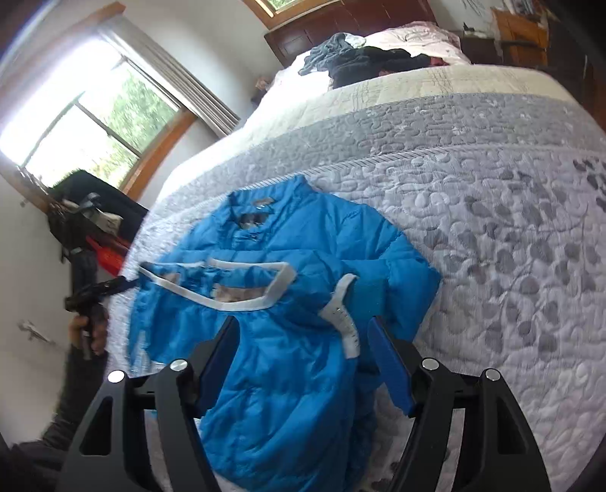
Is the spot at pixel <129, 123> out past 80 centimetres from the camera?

yes

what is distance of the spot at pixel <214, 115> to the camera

186.7 centimetres

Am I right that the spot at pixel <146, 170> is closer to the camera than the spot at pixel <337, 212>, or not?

no

